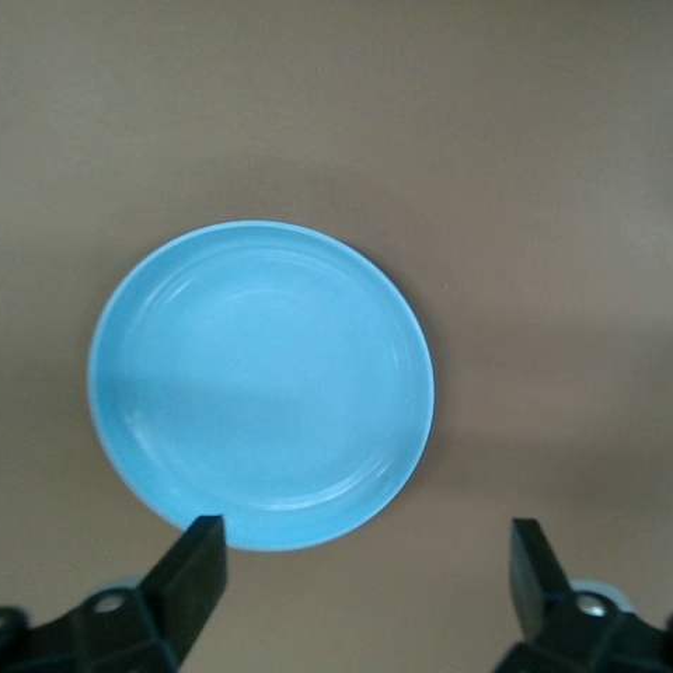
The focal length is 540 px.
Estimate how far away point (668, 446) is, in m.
0.348
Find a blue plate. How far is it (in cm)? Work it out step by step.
Location: (260, 372)
Edges: (89, 385), (432, 385)
Size in the image = 432 − 89 = 343 px
Real size ≈ 20.0 cm
Distance = focal length × real size / size in the image = 540 × 20.0 / 343 = 31.5 cm
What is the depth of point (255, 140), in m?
0.309
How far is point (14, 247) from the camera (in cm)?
31.9
